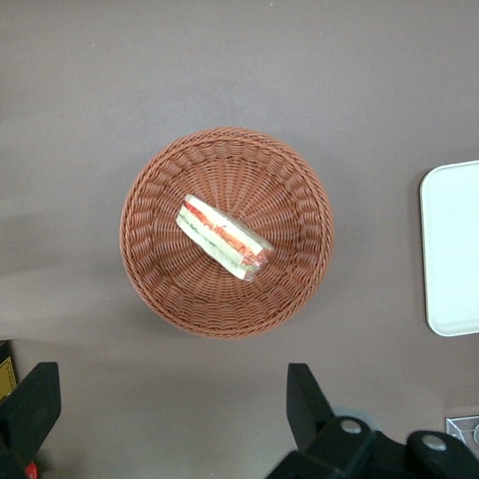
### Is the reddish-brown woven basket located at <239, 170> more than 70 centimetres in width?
no

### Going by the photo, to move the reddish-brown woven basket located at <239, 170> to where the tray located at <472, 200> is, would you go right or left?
right

